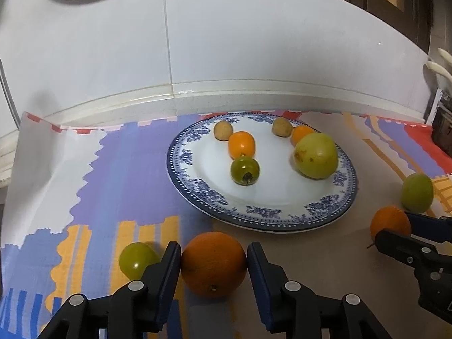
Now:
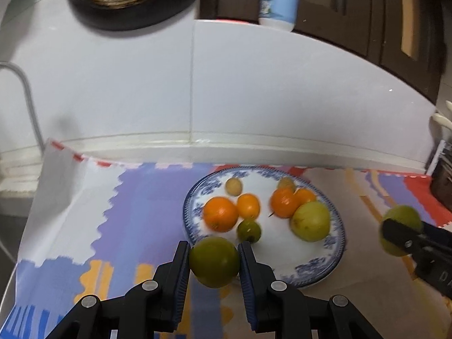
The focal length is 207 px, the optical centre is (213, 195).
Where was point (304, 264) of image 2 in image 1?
[314, 202]
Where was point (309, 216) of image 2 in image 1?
[313, 147]
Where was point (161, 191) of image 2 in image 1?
[144, 146]
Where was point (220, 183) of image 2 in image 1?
[208, 130]
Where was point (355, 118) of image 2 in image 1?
[346, 60]
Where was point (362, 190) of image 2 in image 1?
[364, 134]
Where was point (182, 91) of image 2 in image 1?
[158, 43]
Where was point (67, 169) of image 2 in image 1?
[46, 142]
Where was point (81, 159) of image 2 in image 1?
[60, 130]
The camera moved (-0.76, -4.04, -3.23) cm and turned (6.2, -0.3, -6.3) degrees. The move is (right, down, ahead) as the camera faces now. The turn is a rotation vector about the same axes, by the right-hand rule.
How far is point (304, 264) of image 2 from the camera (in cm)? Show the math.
In image 1: (314, 202)
Lens distortion: too large to triangulate
Estimated depth ≈ 20.4 cm
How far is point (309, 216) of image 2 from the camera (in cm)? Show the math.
In image 1: (313, 147)
Lens distortion: too large to triangulate
Estimated depth ≈ 21.8 cm
